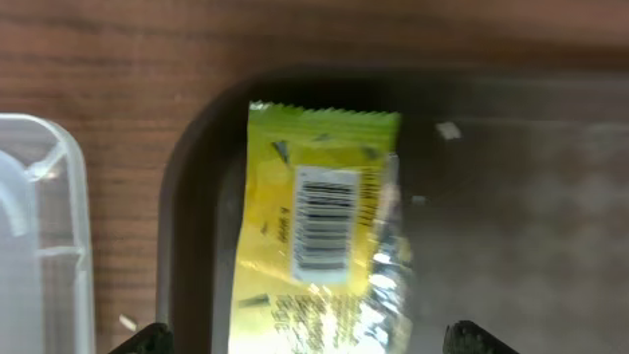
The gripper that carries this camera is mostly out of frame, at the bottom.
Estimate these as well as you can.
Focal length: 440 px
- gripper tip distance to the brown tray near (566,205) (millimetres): 108
